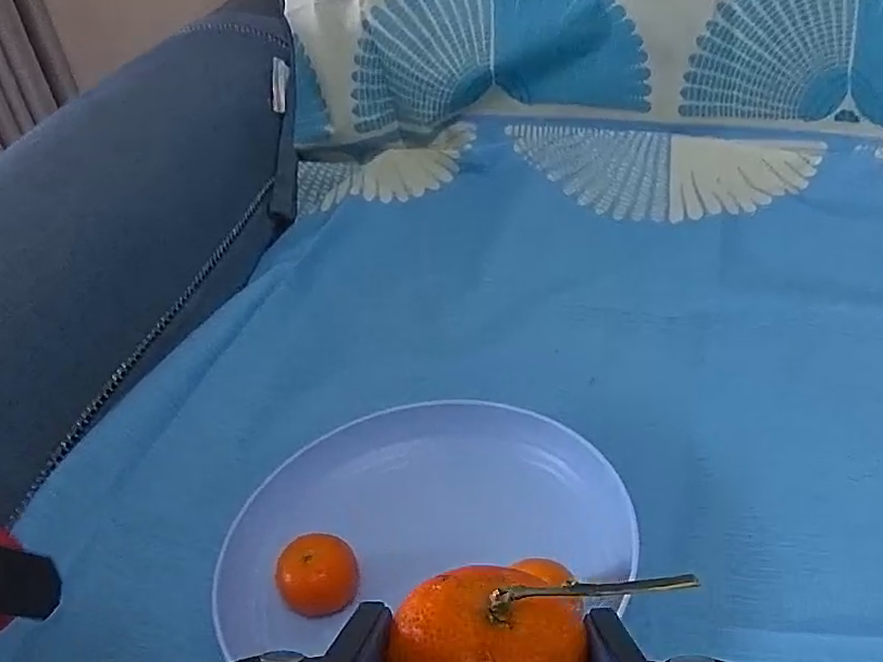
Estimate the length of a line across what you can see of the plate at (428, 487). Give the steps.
Actual size ≈ 19.5 cm
Opposite edges: (215, 566), (612, 468)
Size in pixels = √((612 - 215)² + (566 - 468)²) = 409 px
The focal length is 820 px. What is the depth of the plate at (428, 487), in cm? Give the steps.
Depth = focal length · actual size / size in pixels = 820 · 19.5 / 409 = 39.1 cm
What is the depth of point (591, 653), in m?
0.121
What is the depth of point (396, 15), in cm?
62.0
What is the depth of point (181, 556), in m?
0.404
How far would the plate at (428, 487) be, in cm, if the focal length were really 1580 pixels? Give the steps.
Depth = focal length · actual size / size in pixels = 1580 · 19.5 / 409 = 75.3 cm
